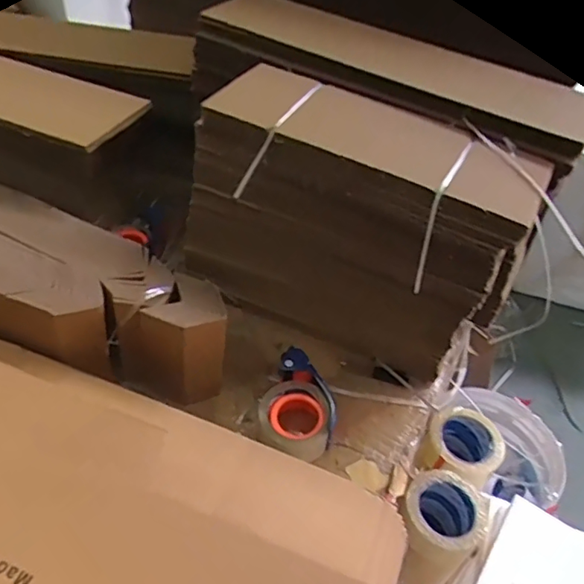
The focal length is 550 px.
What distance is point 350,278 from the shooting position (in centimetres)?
82.7

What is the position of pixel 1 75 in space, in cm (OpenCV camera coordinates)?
(-48.0, -35.8, 91.0)

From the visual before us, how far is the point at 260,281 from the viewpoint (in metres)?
0.900

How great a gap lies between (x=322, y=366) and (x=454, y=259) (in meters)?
0.290

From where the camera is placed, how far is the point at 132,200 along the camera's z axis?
103.6 cm

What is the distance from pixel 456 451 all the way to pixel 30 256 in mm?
759

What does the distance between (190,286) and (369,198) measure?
0.263m

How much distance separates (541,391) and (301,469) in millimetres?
2230

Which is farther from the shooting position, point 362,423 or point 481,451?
point 481,451

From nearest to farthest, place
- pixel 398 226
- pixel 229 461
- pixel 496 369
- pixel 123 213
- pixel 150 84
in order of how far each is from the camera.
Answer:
pixel 229 461 → pixel 398 226 → pixel 150 84 → pixel 123 213 → pixel 496 369

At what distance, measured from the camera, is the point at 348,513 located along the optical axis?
62.3 cm

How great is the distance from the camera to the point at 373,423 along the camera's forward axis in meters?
0.832

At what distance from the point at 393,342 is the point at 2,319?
0.576 meters

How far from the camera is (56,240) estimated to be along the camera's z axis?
0.764 m

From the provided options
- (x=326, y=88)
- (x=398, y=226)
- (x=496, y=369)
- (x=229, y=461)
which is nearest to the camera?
(x=229, y=461)

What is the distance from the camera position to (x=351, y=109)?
0.786 m

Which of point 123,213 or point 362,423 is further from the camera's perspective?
point 123,213

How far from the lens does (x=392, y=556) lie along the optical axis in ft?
1.984

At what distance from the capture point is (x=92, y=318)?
0.698 m

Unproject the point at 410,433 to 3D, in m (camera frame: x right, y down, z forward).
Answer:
(0.184, 0.220, 0.851)

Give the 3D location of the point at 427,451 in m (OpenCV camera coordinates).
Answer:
(0.213, 0.249, 0.862)

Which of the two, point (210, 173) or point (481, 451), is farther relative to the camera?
point (481, 451)

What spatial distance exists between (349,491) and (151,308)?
1.091 feet
